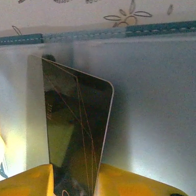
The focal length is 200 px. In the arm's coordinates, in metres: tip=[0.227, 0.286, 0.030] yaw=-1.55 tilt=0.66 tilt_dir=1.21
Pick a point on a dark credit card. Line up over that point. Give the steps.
Dark credit card: pixel (74, 113)
Spot straight below the gripper: (75, 172)
Gap right in the image ≈ 0.000 m
Gap up in the image ≈ 0.028 m
Image right, in the arm's axes = (cos(yaw), sin(yaw)) = (cos(-1.55), sin(-1.55)) = (0.021, -1.000)
Image up, in the arm's axes = (-sin(yaw), cos(yaw)) = (1.000, 0.021)
Move = gap right × image right + gap up × image up = 0.000 × (0.021, -1.000) + 0.028 × (1.000, 0.021) = (0.028, 0.001) m
Target = tip + move = (0.227, 0.286) + (0.028, 0.001) = (0.255, 0.287) m
Length of the move = √(0.028² + 0.001²) = 0.028 m
Lined up before the move (within 0.02 m)? 0.028 ≥ 0.02, so no
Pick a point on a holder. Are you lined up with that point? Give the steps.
Holder: pixel (161, 28)
Spot straight below the gripper: (75, 172)
Gap right in the image ≈ 0.031 m
Gap up in the image ≈ 0.063 m
Image right, in the arm's axes = (cos(yaw), sin(yaw)) = (cos(-1.55), sin(-1.55)) = (0.021, -1.000)
Image up, in the arm's axes = (-sin(yaw), cos(yaw)) = (1.000, 0.021)
Move = gap right × image right + gap up × image up = 0.031 × (0.021, -1.000) + 0.063 × (1.000, 0.021) = (0.064, -0.030) m
Target = tip + move = (0.227, 0.286) + (0.064, -0.030) = (0.291, 0.256) m
Length of the move = √(0.064² + (-0.030)²) = 0.071 m
Lined up (within 0.02 m)? 0.071 ≥ 0.02, so no
